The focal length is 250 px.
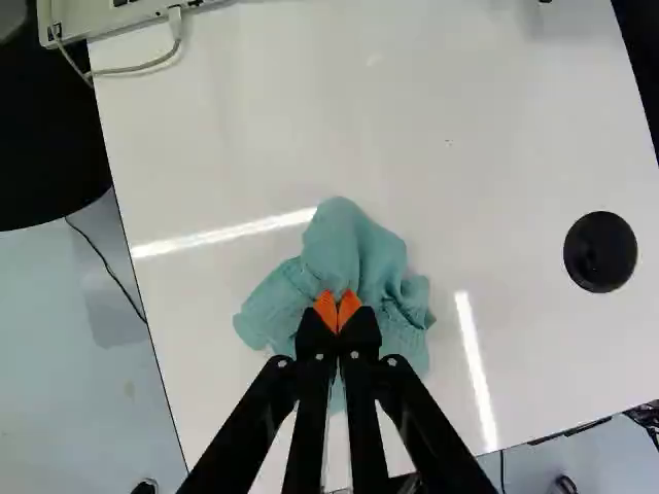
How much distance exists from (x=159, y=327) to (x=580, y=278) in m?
0.462

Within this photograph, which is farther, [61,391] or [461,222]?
[61,391]

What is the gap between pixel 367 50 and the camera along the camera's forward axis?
26.1 centimetres

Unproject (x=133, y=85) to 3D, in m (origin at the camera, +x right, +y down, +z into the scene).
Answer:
(-0.221, -0.183, 0.258)

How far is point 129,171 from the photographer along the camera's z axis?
0.260 meters

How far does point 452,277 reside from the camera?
26.6 cm

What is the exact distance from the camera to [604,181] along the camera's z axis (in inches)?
10.47

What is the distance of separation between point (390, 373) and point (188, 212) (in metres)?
0.256

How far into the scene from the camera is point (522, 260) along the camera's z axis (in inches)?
10.50

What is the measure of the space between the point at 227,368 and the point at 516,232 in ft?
1.138

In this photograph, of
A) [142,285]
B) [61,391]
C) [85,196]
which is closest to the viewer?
[142,285]

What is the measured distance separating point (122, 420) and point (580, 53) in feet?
5.717

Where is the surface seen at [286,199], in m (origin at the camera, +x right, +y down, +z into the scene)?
(-0.056, -0.061, 0.263)

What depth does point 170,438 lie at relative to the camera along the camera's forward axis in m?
1.052

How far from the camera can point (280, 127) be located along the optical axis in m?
0.262

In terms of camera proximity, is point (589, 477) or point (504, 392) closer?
point (504, 392)

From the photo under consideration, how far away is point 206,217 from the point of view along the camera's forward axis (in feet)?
0.859

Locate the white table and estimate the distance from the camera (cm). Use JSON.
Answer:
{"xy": [493, 114], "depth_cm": 26.4}

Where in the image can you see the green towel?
(355, 248)
